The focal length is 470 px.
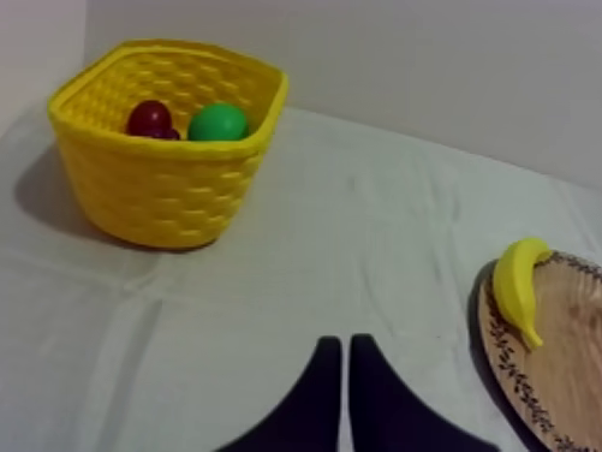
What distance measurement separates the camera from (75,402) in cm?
24.7

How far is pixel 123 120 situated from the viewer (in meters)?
0.44

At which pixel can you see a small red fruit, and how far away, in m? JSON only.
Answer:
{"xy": [149, 118], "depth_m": 0.419}

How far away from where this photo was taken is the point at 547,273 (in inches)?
17.05

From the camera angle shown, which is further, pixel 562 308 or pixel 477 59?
pixel 477 59

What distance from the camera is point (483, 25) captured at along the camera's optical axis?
0.53m

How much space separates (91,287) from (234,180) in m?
0.14

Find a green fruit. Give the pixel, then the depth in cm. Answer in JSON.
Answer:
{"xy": [218, 122], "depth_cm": 40.2}

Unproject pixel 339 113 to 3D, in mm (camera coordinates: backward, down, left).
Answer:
(-638, -158, -53)

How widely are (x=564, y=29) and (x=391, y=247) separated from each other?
39.7 cm

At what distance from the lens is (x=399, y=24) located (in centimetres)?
55.3

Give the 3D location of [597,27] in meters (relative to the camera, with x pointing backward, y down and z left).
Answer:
(-0.496, -0.276, -0.400)

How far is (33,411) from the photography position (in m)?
0.23

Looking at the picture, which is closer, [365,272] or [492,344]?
[492,344]

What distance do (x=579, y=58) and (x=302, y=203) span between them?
440 millimetres

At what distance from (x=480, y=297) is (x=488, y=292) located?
0.01 metres

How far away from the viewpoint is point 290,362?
310 millimetres

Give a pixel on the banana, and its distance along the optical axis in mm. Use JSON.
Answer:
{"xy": [519, 286], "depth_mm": 369}

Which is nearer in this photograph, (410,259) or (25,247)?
(25,247)

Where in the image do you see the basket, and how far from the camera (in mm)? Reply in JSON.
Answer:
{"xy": [166, 168], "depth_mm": 303}

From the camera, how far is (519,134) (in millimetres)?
609
